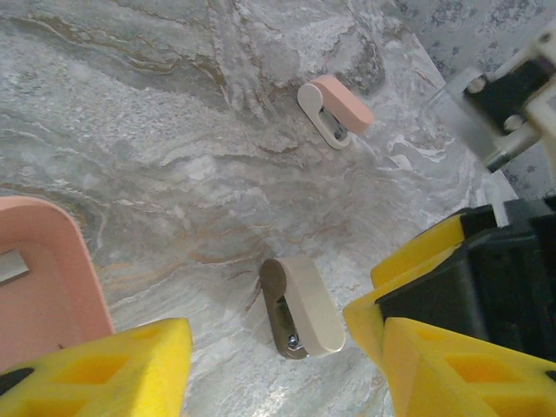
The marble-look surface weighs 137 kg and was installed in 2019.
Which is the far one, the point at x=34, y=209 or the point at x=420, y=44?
The point at x=420, y=44 is the farther one.

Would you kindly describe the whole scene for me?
A grey, veined, marble-look surface holds two small two-tone handheld devices, one pink and white and the other beige and brown. A pink tray is partly visible on the left. Yellow and black robot gripper parts reach in from the edges of the view.

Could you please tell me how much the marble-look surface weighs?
The marble-look surface weighs 137 kg.

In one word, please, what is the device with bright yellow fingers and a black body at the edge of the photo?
Gripper

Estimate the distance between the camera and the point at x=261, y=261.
Somewhere near 23.5cm.

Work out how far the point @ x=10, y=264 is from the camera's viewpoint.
Roughly 15.3cm from the viewpoint.

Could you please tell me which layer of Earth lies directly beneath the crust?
The mantle

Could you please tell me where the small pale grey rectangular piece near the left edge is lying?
Inside the pink tray

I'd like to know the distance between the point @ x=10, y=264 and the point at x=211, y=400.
Around 12.1cm, point to point.

